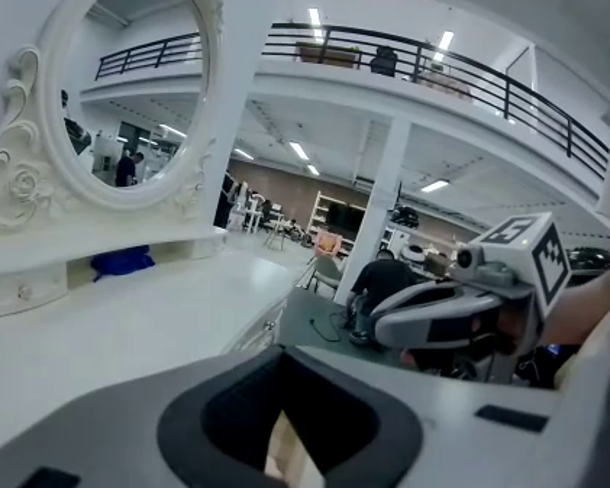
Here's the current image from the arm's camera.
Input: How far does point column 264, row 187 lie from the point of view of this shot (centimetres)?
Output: 546.4
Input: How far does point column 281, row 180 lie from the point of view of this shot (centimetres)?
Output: 542.3
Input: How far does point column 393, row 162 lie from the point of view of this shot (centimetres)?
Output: 250.3
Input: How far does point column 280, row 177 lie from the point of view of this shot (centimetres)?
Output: 541.6
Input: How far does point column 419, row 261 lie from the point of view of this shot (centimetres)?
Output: 266.9
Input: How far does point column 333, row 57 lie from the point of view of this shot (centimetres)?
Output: 260.1
